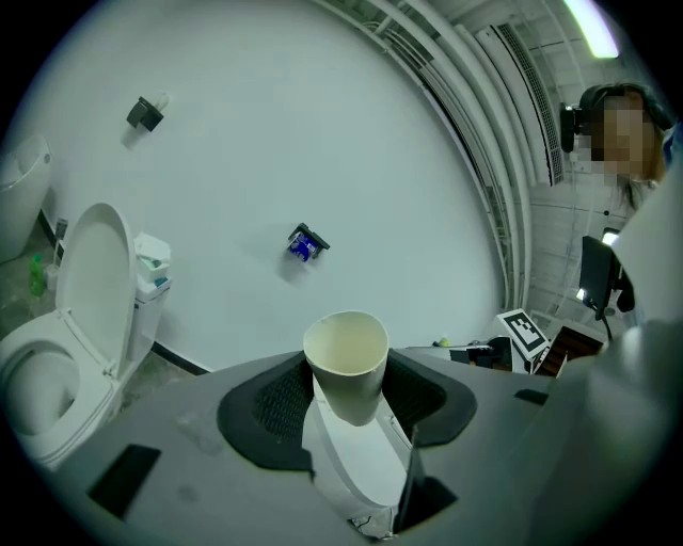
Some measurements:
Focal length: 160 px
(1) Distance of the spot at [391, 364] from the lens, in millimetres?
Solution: 93 millimetres
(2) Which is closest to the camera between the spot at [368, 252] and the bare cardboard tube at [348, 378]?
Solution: the bare cardboard tube at [348, 378]
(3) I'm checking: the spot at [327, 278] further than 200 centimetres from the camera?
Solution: nope
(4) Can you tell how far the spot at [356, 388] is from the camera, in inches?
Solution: 3 inches
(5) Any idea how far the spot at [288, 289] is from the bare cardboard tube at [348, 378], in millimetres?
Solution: 790 millimetres
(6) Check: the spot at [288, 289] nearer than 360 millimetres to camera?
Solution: nope
